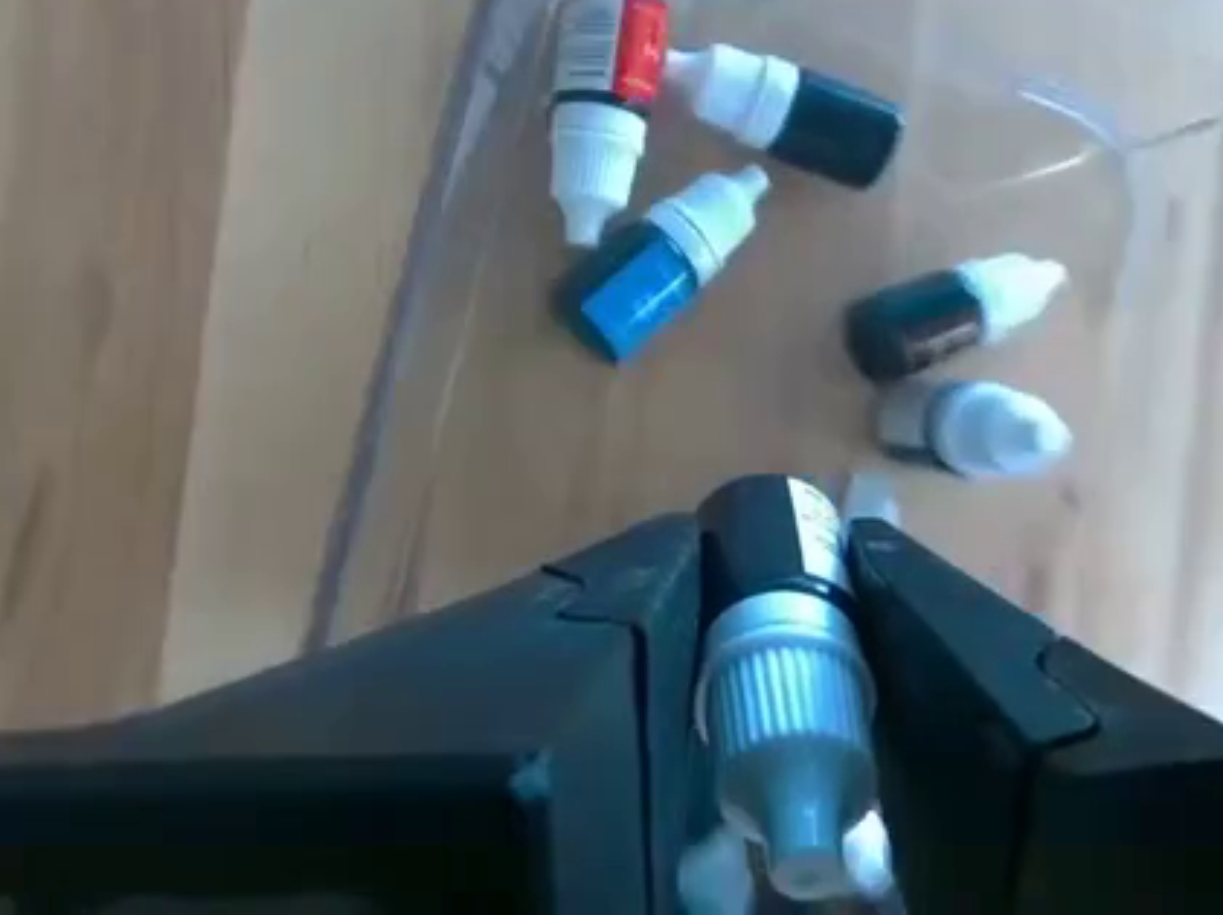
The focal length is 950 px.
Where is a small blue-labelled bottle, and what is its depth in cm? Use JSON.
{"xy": [631, 286], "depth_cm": 18.2}
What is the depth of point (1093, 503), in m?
0.23
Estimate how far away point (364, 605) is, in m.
0.18
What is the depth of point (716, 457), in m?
0.20
